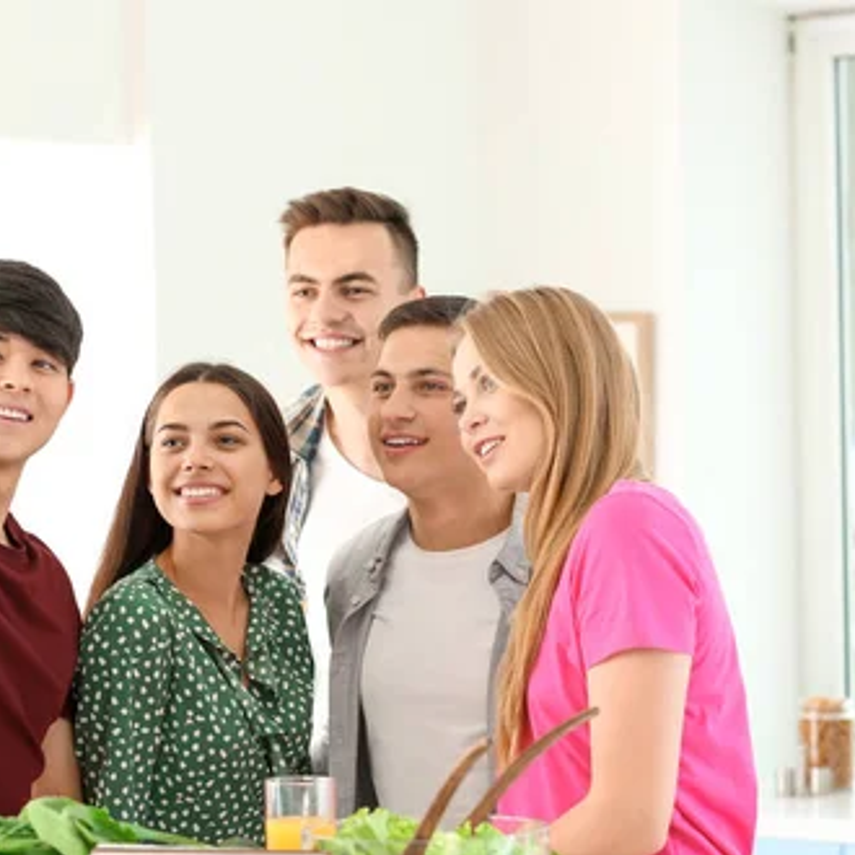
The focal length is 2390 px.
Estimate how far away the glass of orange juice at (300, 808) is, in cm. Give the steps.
Edges: (301, 775), (301, 850)
Physical size: about 8.0 cm
Size in pixels = 850 - 775 = 75 px
Depth = focal length * physical size / size in pixels = 2390 * 8.0 / 75 = 254.9 cm
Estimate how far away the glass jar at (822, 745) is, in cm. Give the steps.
Edges: (826, 696), (826, 793)
Physical size: about 21.6 cm
Size in pixels = 793 - 696 = 97 px
Depth = focal length * physical size / size in pixels = 2390 * 21.6 / 97 = 532.2 cm
